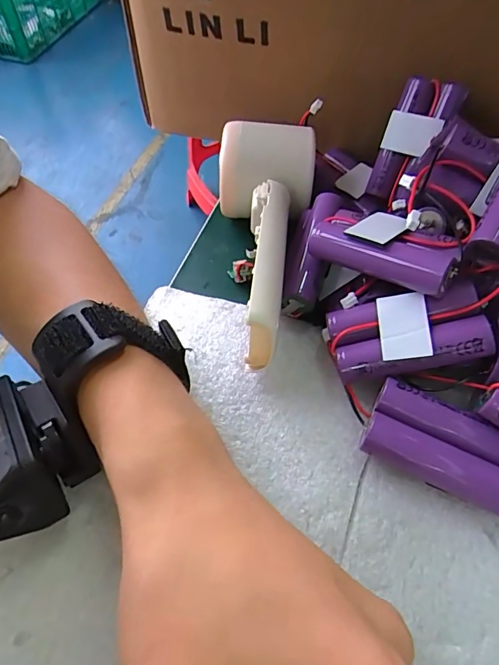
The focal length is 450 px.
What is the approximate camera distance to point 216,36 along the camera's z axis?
277mm

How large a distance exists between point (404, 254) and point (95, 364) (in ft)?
0.447

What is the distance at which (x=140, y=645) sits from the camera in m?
0.115

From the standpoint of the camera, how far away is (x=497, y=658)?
16.2cm

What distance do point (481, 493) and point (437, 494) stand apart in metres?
0.017

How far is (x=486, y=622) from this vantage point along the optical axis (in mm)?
168

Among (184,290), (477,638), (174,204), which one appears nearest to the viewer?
(477,638)

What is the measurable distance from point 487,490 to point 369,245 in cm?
11.3

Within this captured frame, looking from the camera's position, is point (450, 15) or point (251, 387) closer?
point (251, 387)

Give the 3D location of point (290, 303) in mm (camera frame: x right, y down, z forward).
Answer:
(21, -15, 234)

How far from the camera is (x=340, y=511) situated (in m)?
0.188

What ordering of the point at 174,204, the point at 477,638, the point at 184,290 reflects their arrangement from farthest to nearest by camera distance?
1. the point at 174,204
2. the point at 184,290
3. the point at 477,638

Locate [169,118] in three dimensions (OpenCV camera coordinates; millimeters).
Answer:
(-60, -160, 337)

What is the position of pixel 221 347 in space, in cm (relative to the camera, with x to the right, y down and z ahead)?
(-1.5, 0.8, 23.8)

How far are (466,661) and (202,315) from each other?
187 millimetres

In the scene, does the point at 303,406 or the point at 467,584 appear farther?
the point at 303,406

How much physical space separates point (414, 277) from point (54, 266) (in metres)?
0.168

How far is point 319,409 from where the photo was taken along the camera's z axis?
214 millimetres

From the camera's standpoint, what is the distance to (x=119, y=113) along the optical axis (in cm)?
168.5

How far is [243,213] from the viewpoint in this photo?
283 mm

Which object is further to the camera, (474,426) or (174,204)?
(174,204)

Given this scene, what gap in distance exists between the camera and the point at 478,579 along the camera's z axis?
0.578 feet

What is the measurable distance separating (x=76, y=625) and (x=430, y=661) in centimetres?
12.9
